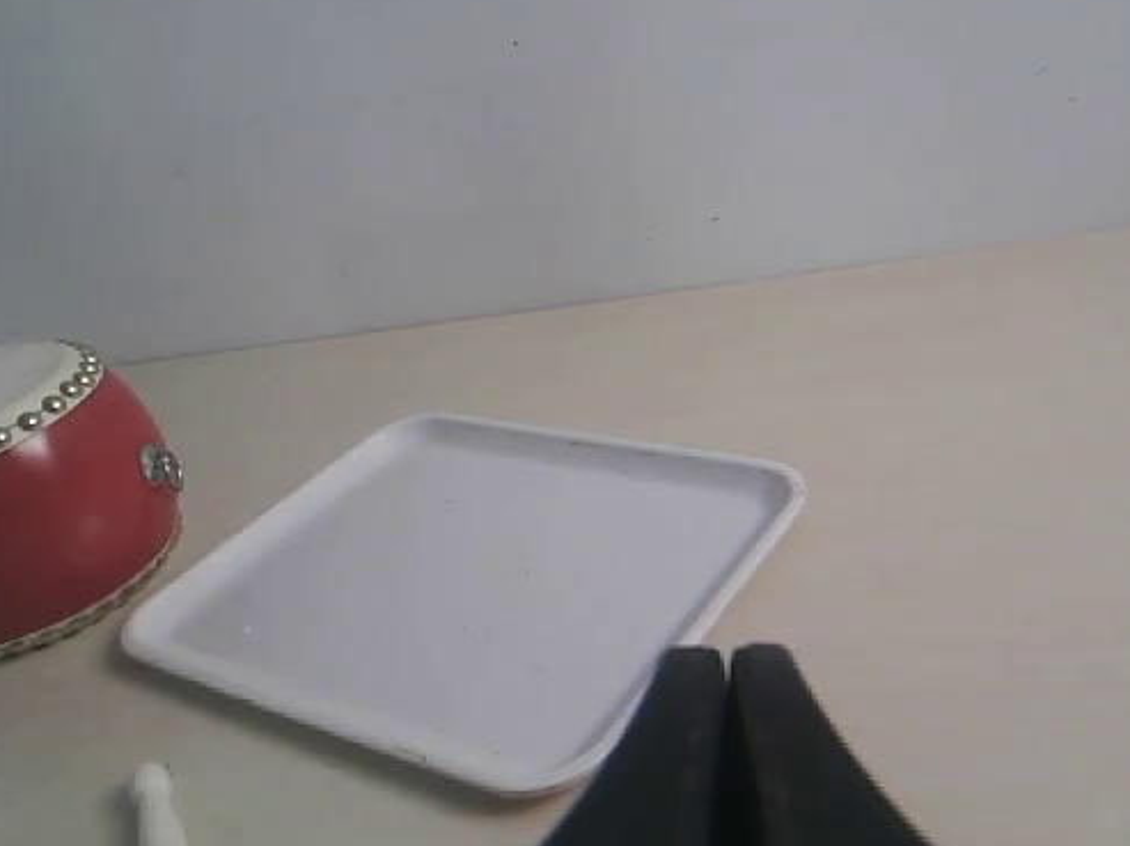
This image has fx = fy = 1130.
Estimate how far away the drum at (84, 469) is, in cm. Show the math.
Actual size ≈ 13.3 cm
Opposite edges: (84, 347), (84, 627)
Size in the image = 627 − 347 = 280 px
Depth = focal length × actual size / size in the image = 1130 × 13.3 / 280 = 53.7 cm
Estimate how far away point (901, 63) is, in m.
0.630
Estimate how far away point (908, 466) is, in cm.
50.5
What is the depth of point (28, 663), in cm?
51.1
